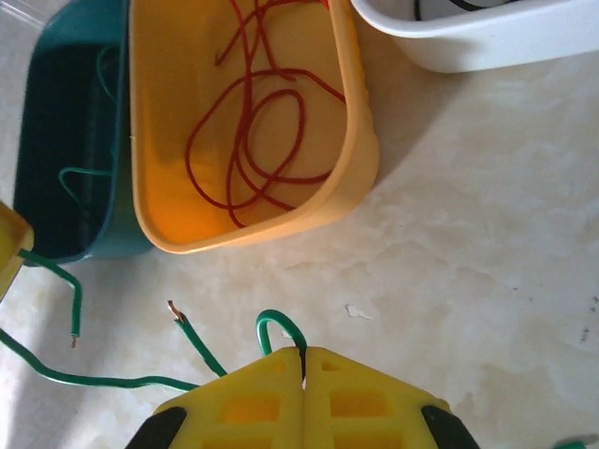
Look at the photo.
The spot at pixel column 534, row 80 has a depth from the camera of 19 cm.
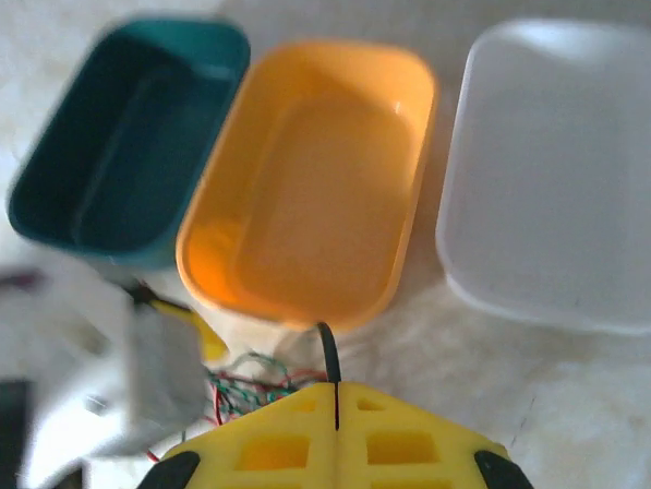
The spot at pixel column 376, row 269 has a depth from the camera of 35 cm.
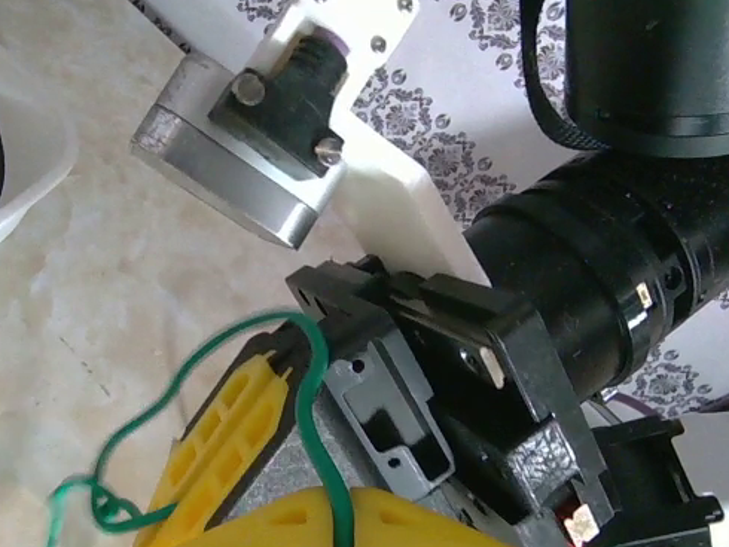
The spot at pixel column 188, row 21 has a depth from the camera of 59 cm.
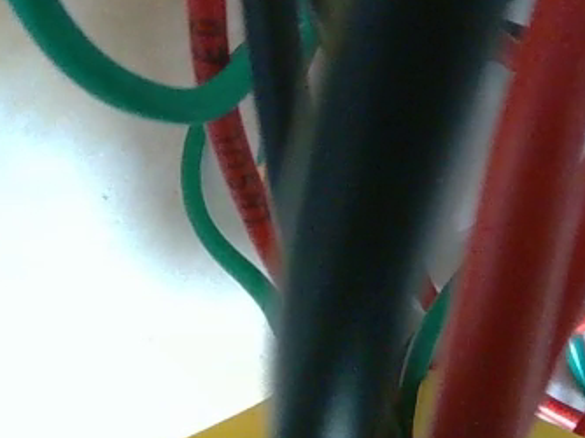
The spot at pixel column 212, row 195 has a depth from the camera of 11 cm.
